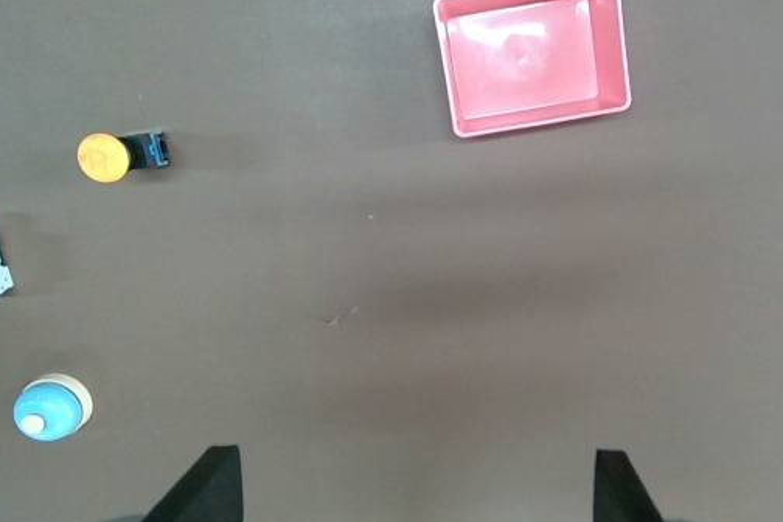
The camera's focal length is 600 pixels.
For the TCP to aim directly at the yellow button at pixel (111, 154), the required in-plane correction is 264 mm left and 96 mm up.
Measured along the approach axis, the fingertips are short of the yellow button at pixel (111, 154) by 323 mm.
In the end effector's own frame, reaching the pink-red box at pixel (539, 120) takes a move of 79 mm right, 126 mm up and 369 mm forward.
